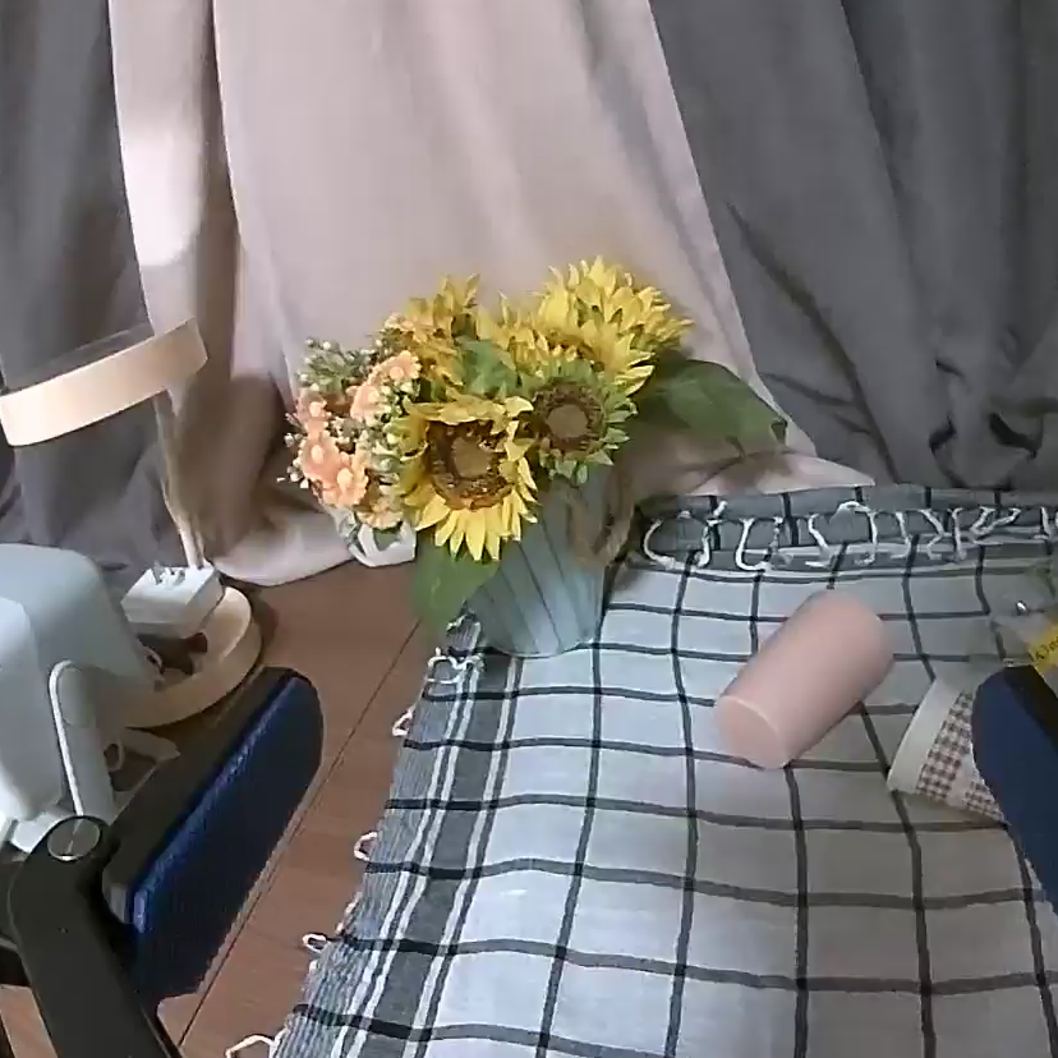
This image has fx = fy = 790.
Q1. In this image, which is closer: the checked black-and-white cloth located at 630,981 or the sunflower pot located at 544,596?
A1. The checked black-and-white cloth

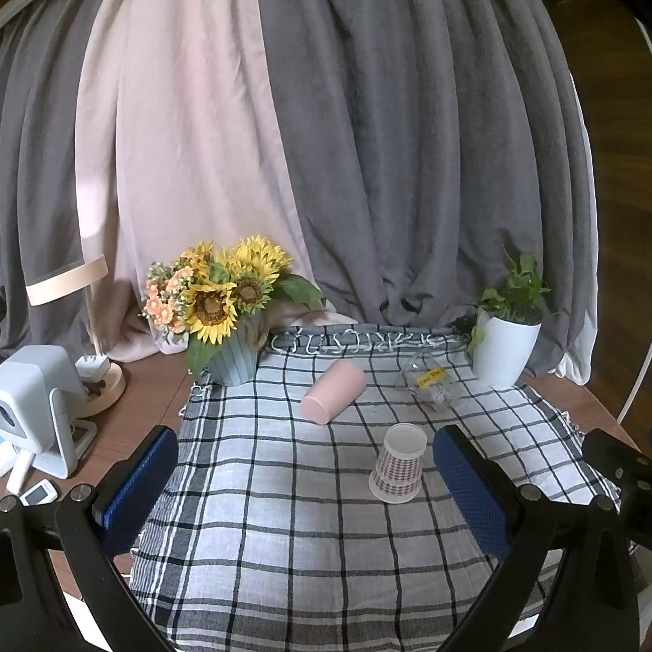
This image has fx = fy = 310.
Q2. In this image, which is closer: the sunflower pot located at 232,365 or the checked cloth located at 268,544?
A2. The checked cloth

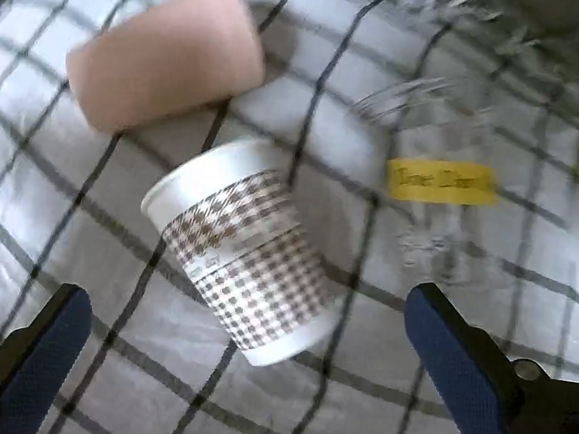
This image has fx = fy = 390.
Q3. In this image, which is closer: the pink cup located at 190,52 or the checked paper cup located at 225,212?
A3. The checked paper cup

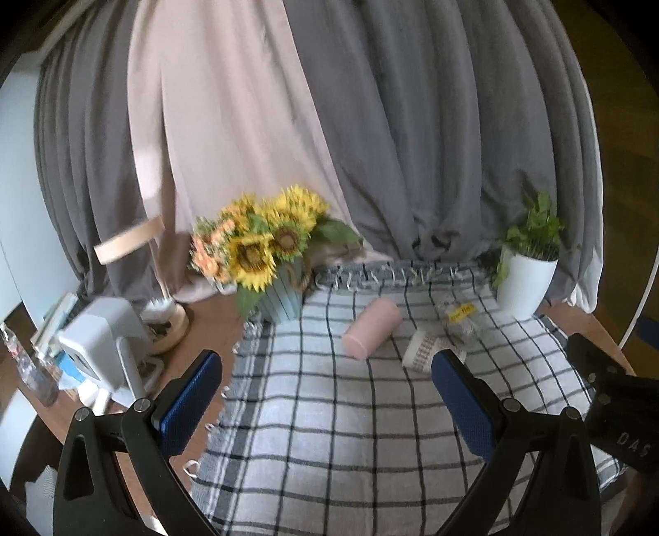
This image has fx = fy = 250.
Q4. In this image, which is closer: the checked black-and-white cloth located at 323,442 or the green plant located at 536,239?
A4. The checked black-and-white cloth

